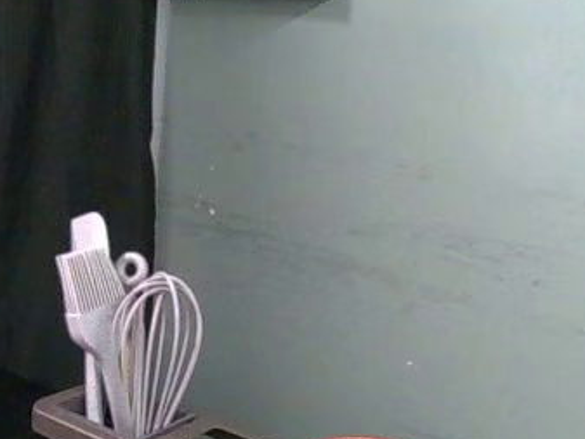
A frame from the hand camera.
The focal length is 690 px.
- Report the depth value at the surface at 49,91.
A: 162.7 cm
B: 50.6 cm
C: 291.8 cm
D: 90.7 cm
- D: 90.7 cm
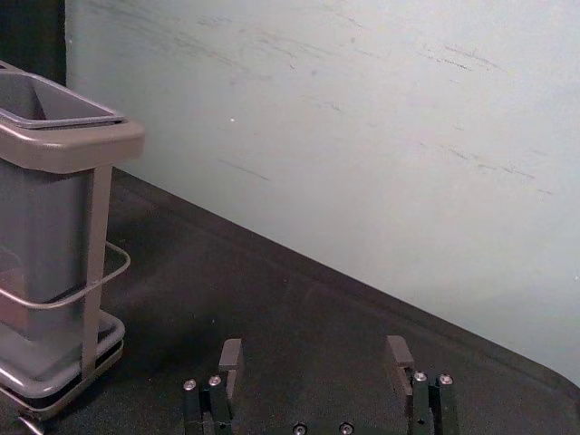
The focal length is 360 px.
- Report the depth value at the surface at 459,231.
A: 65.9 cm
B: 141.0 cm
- A: 65.9 cm
